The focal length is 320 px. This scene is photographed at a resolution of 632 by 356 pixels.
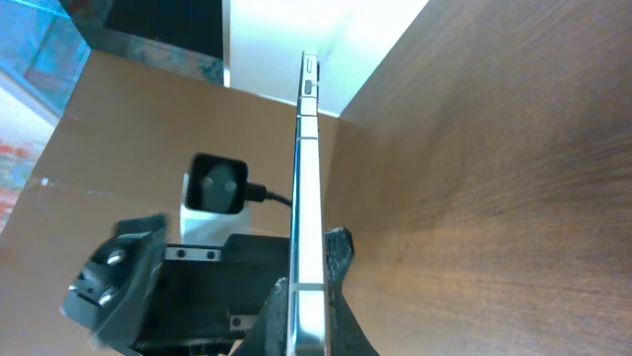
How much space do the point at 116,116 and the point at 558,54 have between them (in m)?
0.979

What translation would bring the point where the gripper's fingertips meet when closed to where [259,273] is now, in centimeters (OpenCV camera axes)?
(-3.9, 3.5, 13.9)

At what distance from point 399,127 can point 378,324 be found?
0.325m

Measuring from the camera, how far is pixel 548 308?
0.232 meters

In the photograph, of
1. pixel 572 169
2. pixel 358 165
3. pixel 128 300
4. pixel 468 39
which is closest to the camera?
pixel 128 300

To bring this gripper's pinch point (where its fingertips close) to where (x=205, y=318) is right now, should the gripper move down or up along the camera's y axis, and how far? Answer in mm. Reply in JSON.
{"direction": "down", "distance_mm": 56}

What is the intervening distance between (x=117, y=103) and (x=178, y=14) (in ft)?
0.988

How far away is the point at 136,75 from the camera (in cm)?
92.6

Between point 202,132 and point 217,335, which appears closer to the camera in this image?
point 217,335

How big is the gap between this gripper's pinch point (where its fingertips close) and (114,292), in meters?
0.134

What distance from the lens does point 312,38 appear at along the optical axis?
0.723 meters

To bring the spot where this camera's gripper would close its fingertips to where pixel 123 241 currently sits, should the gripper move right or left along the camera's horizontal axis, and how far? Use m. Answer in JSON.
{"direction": "left", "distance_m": 0.108}

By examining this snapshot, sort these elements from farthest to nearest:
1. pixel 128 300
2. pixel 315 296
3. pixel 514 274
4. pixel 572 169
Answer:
pixel 514 274 → pixel 572 169 → pixel 128 300 → pixel 315 296

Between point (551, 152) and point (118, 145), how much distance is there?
37.47 inches

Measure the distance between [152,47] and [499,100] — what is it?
3.201ft

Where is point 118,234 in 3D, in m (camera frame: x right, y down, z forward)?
(-0.114, 0.034, 0.187)

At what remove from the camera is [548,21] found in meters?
0.301

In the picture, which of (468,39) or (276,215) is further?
(276,215)

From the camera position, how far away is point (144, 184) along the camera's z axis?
2.829 feet

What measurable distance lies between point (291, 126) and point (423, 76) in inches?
21.20

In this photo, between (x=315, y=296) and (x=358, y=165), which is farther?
(x=358, y=165)

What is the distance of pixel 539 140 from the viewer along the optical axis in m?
0.276

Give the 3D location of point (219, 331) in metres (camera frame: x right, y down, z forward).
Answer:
(-0.060, 0.099, 0.203)

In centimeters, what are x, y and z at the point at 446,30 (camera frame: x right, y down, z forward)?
(20.5, -22.5, 48.8)

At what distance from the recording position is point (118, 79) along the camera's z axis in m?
0.912

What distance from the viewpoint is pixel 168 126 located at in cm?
91.3

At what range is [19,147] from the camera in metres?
2.110
